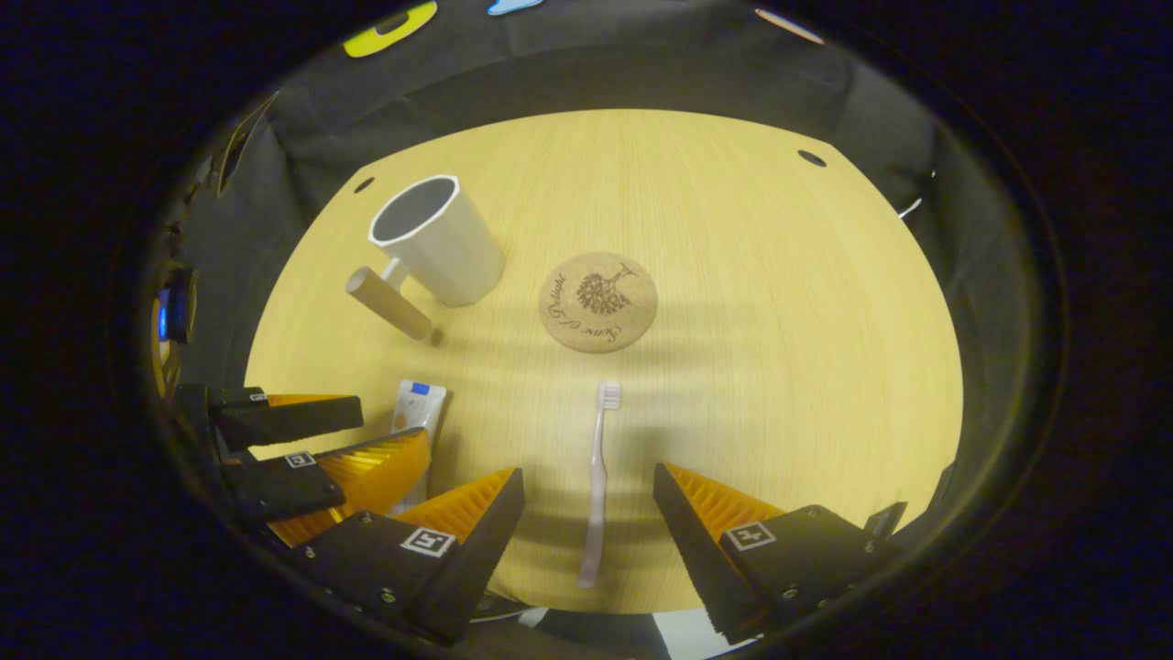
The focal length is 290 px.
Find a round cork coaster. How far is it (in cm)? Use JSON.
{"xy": [597, 303], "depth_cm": 22.3}
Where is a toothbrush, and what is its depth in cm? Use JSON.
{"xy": [608, 388], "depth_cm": 19.6}
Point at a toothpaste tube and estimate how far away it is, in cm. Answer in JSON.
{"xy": [422, 397], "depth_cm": 18.6}
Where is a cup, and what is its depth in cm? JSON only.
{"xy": [429, 232], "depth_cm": 15.1}
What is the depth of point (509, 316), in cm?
22.8
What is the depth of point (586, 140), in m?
0.33
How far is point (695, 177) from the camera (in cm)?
27.6
